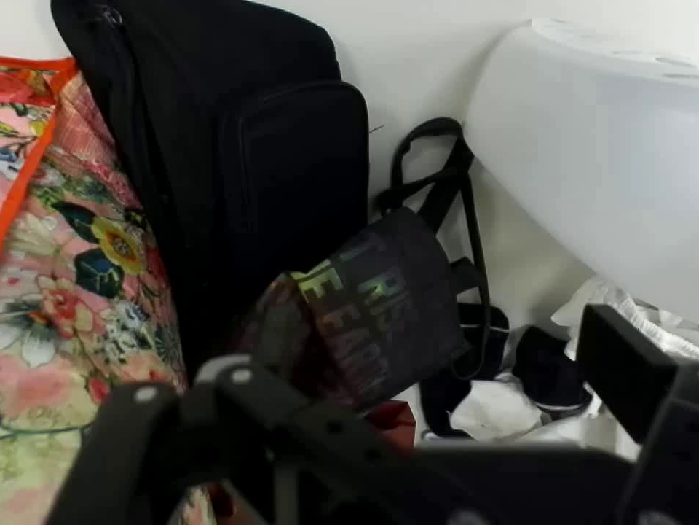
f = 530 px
Camera distance of the spot at pixel (507,438), in millimeters? Roughly is fine. Tell me briefly.
=> 534 millimetres.
I want to know how far the soft black zipped bag seen at (292,160) is from the camera. Report lengths in millimeters. Roughly is fine. Tell me briefly. If it isn't there, say null.
=> I'd estimate 362 millimetres.
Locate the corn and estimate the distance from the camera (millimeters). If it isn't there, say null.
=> null
